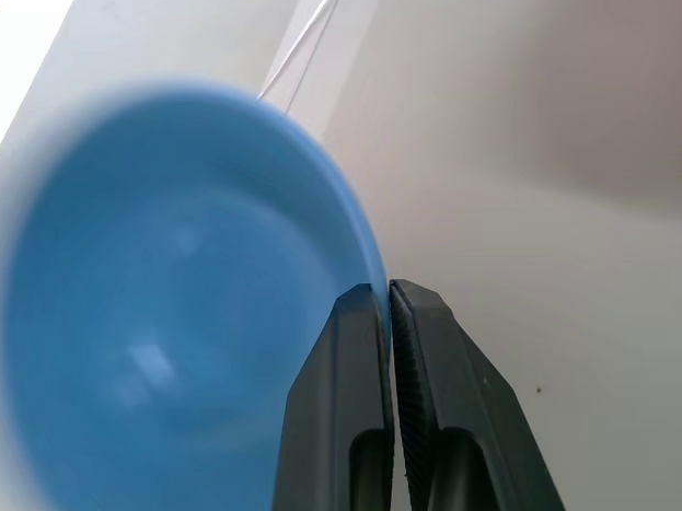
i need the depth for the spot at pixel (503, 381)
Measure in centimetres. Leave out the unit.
6.7

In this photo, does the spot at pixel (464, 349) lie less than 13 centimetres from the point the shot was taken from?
yes

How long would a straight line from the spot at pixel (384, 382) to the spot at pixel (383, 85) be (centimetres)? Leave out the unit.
18.2

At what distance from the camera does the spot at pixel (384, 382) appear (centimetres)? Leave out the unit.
6.6

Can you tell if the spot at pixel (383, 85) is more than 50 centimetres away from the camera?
no

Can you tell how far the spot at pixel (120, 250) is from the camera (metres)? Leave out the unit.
0.143

